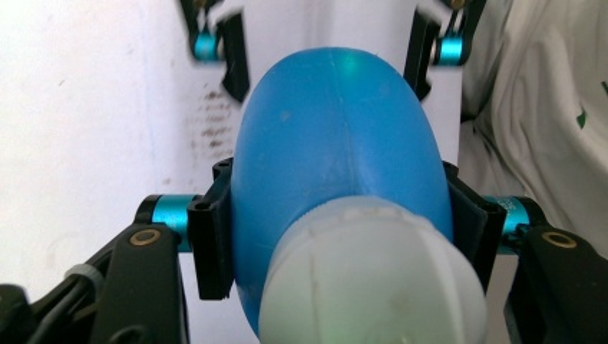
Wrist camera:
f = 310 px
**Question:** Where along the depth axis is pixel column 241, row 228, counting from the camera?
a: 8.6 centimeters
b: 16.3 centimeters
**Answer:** a

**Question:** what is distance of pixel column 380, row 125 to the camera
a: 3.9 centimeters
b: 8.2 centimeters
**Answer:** b

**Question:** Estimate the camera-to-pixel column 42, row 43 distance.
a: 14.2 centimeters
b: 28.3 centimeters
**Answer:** b

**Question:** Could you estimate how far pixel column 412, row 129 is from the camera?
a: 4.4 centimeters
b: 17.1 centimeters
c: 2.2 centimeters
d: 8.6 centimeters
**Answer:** d

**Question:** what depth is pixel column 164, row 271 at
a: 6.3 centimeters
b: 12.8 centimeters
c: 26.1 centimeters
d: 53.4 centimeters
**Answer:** a

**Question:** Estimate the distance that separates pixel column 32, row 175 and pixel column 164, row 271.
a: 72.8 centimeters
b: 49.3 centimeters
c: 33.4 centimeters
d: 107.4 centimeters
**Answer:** c

